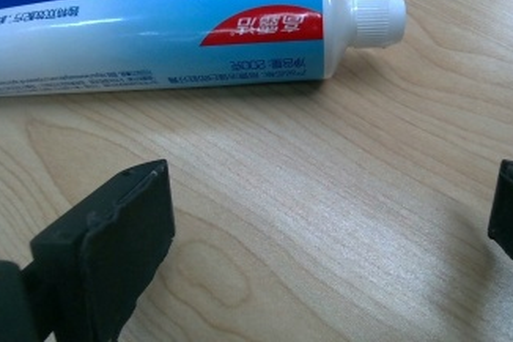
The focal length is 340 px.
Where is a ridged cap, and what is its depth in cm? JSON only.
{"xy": [376, 18], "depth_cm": 11.1}
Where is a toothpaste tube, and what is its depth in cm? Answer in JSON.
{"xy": [156, 30], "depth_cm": 10.5}
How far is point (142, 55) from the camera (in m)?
0.108
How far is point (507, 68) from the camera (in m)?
0.134
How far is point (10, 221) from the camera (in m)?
0.106
